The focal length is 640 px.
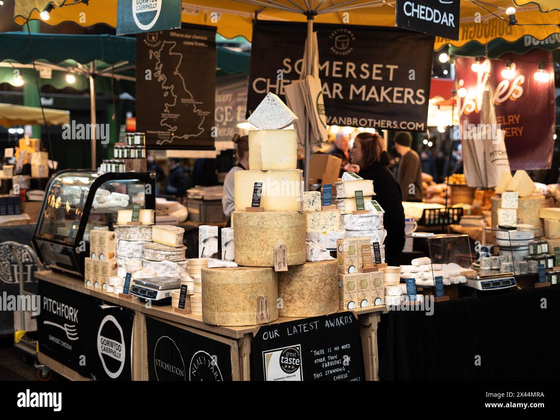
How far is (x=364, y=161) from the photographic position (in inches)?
238

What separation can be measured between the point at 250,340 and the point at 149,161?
48.9 ft

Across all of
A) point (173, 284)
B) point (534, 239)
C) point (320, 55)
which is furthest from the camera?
point (320, 55)

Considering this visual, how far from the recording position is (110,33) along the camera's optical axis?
1649 centimetres

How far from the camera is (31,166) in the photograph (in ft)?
28.4

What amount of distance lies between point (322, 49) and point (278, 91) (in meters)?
0.67

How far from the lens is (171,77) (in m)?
6.50

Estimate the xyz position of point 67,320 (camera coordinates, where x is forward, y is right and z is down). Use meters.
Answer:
(5.40, -1.80, 0.94)

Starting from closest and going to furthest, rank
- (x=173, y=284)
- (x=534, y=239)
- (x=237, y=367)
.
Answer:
(x=237, y=367) < (x=173, y=284) < (x=534, y=239)

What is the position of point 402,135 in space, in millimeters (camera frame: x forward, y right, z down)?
(8514, 1646, -1002)

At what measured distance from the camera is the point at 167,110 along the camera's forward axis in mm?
6482

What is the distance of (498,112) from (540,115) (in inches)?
20.0

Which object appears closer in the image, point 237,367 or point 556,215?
point 237,367

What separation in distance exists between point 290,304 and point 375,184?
2.33 meters

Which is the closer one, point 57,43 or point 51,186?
point 51,186

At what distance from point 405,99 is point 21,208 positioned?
4756mm

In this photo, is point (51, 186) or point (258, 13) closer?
point (51, 186)

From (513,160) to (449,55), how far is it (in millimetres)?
1621

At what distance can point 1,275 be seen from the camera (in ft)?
22.9

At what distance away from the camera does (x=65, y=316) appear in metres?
5.44

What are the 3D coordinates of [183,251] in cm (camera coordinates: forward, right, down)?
(481, -73, 31)

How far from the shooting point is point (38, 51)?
295 inches

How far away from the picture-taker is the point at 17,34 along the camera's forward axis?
727 centimetres
